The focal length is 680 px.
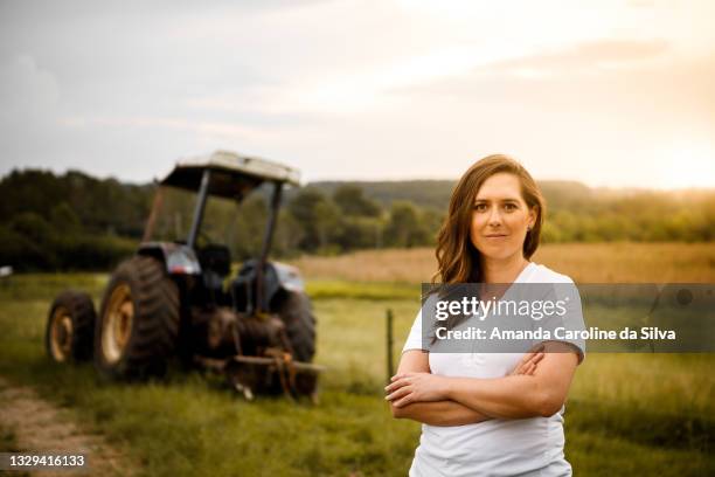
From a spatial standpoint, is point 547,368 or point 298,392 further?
point 298,392

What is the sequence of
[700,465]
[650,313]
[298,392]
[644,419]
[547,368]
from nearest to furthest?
1. [547,368]
2. [650,313]
3. [700,465]
4. [644,419]
5. [298,392]

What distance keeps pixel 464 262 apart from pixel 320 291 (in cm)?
1590

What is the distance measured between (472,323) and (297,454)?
271cm

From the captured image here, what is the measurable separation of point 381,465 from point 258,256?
3.20 meters

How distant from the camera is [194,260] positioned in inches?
244

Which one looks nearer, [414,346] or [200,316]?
[414,346]

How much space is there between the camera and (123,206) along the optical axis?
680 inches

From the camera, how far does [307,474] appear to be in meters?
3.81

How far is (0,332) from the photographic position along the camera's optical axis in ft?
30.9

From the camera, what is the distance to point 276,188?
6770 mm

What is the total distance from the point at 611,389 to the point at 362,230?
35.6 feet

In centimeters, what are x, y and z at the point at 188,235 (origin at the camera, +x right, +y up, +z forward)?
(-162, 3, 655)

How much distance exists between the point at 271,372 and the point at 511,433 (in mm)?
4179

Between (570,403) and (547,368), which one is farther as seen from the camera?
(570,403)

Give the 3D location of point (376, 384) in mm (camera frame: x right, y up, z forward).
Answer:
(178, -1341, 6281)

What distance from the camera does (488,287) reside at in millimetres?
1816

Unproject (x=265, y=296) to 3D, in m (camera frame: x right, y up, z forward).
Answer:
(-0.89, -0.56, 6.64)

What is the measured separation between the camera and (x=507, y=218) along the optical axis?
173 cm

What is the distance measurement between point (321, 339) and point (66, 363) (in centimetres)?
394

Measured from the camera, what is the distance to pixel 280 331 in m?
6.12

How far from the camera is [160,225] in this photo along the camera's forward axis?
280 inches

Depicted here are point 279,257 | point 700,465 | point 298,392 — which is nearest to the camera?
point 700,465
